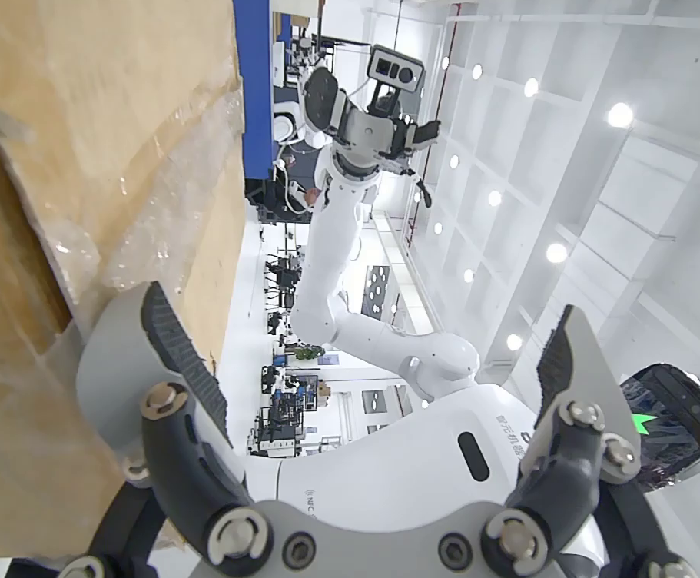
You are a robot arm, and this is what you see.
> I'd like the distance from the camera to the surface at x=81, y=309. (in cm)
~8.7 centimeters.
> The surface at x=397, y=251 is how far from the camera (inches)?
~336.6 inches.
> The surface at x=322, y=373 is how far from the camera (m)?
~7.763 meters.
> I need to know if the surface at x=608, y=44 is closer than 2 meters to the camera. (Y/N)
N.
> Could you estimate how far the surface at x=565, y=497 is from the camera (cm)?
~6.3 centimeters.
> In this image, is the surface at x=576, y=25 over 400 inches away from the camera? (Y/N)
N.
